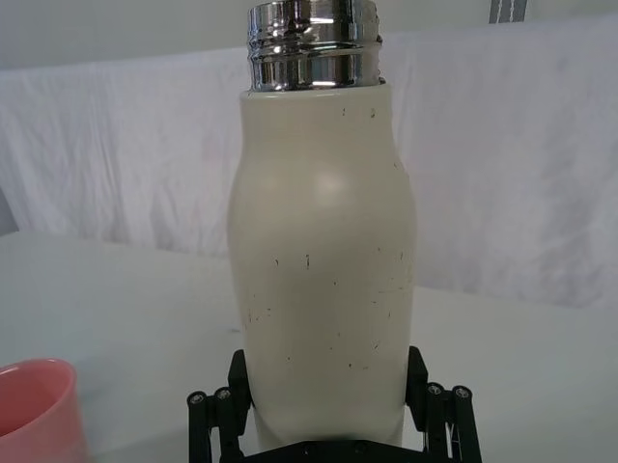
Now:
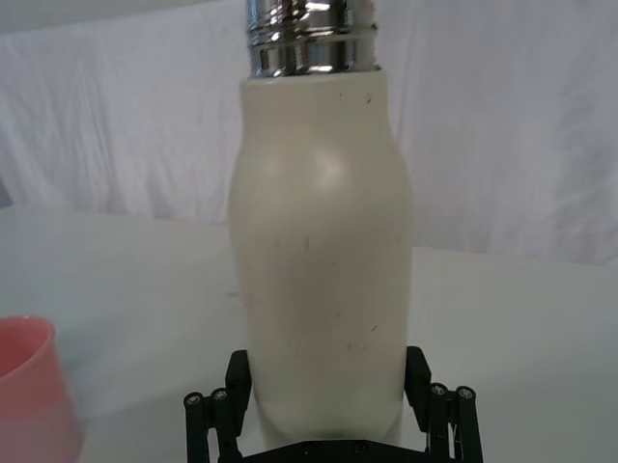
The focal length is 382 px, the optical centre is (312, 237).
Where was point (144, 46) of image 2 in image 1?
[156, 86]
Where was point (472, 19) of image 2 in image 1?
[464, 79]
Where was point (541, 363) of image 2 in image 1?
[524, 409]
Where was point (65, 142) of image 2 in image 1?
[73, 170]
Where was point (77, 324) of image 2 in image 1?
[85, 358]
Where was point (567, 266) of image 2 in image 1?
[552, 311]
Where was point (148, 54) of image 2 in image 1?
[159, 94]
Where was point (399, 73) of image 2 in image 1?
[396, 123]
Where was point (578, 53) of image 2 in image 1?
[560, 114]
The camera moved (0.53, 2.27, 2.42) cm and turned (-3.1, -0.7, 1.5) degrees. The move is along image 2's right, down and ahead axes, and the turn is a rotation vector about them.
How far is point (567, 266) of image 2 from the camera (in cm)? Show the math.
In image 1: (552, 311)
Lens distortion: small
Corrected for the turn = (552, 311) rotated by (3.1, 0.7, -1.5) degrees = (558, 284)
Parallax in y = 284 - 266 = 18 px
Pixels from centre = 284 - 237 = 47 px
Depth = (focal length * move down - pixels from centre * move ahead) / parallax = (382 * 2.27 - 47 * 2.42) / 18 = (867.14 - 113.74) / 18 = 753.4 / 18 = 41.9 cm
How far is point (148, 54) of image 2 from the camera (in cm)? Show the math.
In image 1: (159, 94)
Lens distortion: small
Corrected for the turn = (159, 94) rotated by (3.1, 0.7, -1.5) degrees = (157, 75)
Parallax in y = 75 - 54 = 21 px
Pixels from centre = 75 - 237 = -162 px
Depth = (focal length * move down - pixels from centre * move ahead) / parallax = (382 * 2.27 - (-162) * 2.42) / 21 = (867.14 - (-392.04)) / 21 = 1259.18 / 21 = 60.0 cm
